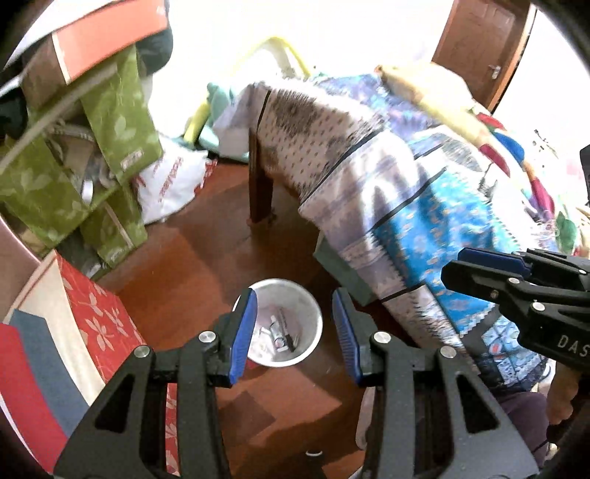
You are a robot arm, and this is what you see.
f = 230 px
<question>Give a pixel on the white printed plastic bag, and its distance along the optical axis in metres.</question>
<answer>(x=170, y=184), 0.673m</answer>
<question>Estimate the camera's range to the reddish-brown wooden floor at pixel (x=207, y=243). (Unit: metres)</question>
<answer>approximately 0.709m</answer>
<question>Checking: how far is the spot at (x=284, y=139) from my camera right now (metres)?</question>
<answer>approximately 0.400m</answer>
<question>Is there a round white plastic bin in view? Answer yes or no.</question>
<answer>yes</answer>
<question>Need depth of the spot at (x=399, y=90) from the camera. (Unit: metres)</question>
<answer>approximately 0.566m</answer>
